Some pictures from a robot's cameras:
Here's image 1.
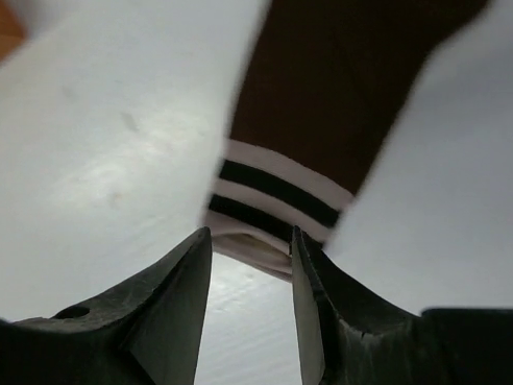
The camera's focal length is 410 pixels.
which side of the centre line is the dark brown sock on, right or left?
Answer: right
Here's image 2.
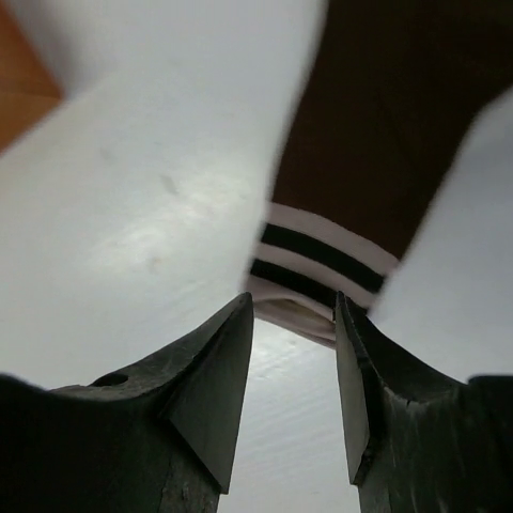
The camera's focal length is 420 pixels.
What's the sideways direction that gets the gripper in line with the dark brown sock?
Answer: right
